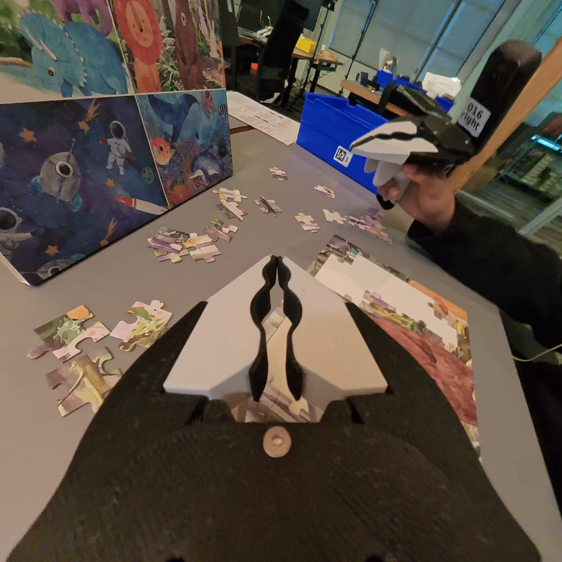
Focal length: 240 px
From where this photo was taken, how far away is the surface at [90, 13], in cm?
17.0 centimetres
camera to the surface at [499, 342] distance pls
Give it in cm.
31.3 centimetres
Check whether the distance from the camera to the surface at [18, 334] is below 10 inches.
Yes
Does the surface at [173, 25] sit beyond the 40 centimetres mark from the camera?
No
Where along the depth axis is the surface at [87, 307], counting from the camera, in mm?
186 millimetres
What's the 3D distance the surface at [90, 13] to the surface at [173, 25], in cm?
8.8 centimetres
